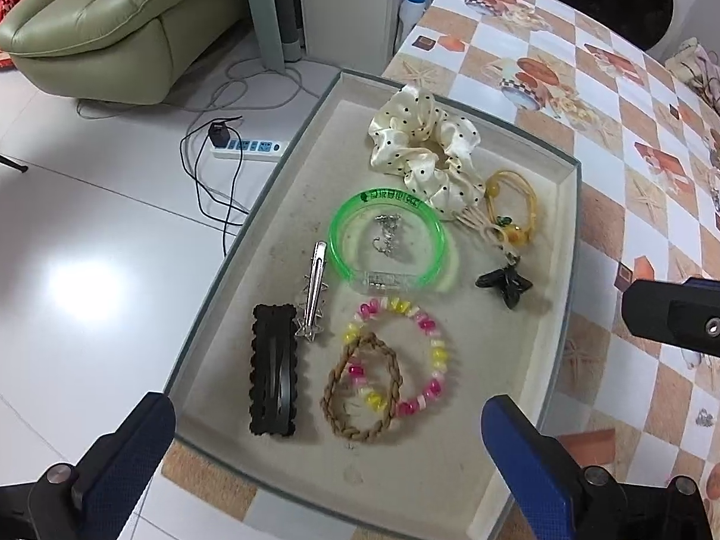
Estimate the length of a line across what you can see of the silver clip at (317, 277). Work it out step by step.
Physical size ≈ 6.3 cm
Edges: (307, 339), (324, 241)
Size in pixels = √((324 − 307)² + (339 − 241)²) = 99 px
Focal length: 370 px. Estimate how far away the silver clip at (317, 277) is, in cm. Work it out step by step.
Distance from the camera = focal length × physical size ÷ size in pixels = 370 × 6.3 ÷ 99 = 23.5 cm
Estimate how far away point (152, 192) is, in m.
0.930
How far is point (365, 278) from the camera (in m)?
0.225
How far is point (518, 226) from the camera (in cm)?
23.9
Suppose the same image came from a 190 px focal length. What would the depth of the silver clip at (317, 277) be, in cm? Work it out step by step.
Distance from the camera = focal length × physical size ÷ size in pixels = 190 × 6.3 ÷ 99 = 12.1 cm
